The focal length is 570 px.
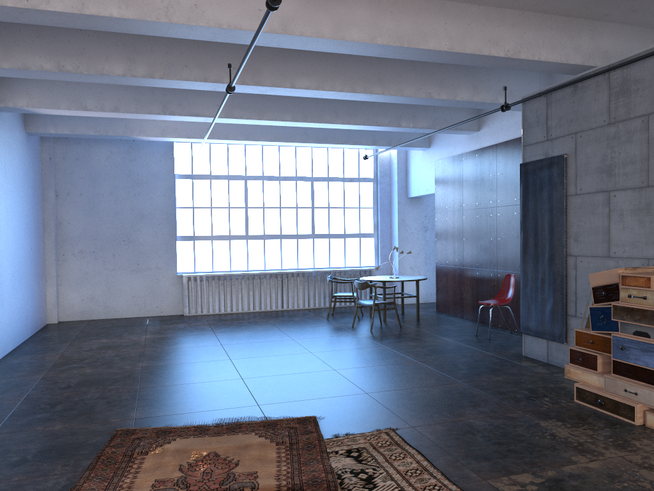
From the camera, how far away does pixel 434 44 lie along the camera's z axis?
5710 mm

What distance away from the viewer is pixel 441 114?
999 cm

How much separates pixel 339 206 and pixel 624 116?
815 cm

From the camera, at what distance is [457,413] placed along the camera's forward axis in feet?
16.5

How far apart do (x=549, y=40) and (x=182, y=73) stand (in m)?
4.18

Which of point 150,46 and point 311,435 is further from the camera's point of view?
point 150,46

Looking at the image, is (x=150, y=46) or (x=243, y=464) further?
(x=150, y=46)

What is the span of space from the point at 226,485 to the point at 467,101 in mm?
6187

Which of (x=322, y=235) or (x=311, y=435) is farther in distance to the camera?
(x=322, y=235)

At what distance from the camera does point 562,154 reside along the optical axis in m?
6.63

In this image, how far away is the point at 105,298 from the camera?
457 inches

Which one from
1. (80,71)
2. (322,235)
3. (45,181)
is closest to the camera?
(80,71)

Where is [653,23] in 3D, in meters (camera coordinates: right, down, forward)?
(3.45, -2.67, 6.47)

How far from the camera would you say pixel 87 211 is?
1144 cm

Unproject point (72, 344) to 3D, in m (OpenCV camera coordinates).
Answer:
(-4.30, 1.34, 8.73)

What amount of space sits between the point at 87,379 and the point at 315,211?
7362 mm

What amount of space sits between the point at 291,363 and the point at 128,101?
180 inches

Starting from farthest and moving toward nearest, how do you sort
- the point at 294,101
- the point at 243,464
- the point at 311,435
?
the point at 294,101 > the point at 311,435 > the point at 243,464

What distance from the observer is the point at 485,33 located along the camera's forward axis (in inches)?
232

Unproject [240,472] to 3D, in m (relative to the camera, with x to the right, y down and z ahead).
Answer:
(-0.73, 1.43, 3.76)

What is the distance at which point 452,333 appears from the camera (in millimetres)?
9211

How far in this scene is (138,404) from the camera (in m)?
5.49

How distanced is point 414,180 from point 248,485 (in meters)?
10.1
